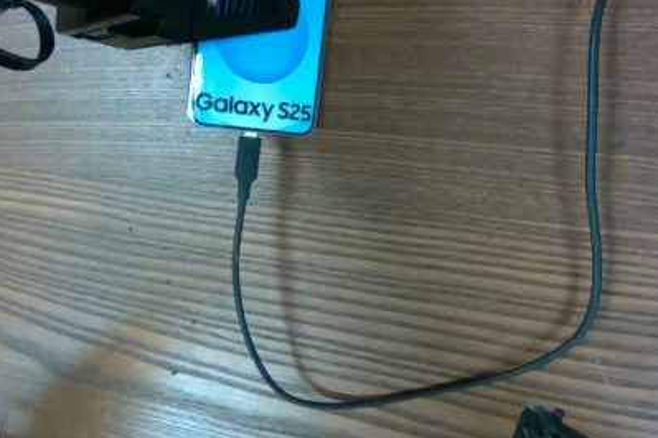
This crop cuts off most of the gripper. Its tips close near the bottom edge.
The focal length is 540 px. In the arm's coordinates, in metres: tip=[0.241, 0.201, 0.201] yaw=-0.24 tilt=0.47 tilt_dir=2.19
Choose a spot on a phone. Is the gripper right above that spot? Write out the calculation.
Phone: at (256, 71)
Going straight down, the gripper lands at: (395, 254)
Gap right in the picture ≈ -0.073 m
Gap up in the picture ≈ 0.097 m
Picture right, in the arm's axes = (cos(yaw), sin(yaw)) = (cos(-0.24), sin(-0.24)) = (0.971, -0.238)
Picture up, in the arm's axes = (-sin(yaw), cos(yaw)) = (0.238, 0.971)
Move = gap right * picture right + gap up * picture up = -0.073 * (0.971, -0.238) + 0.097 * (0.238, 0.971) = (-0.048, 0.112) m
Target = tip + move = (0.241, 0.201) + (-0.048, 0.112) = (0.193, 0.313) m
Distance to move = sqrt((-0.048)^2 + 0.112^2) = 0.122 m
Lined up (within 0.02 m)? 0.122 >= 0.02, so no
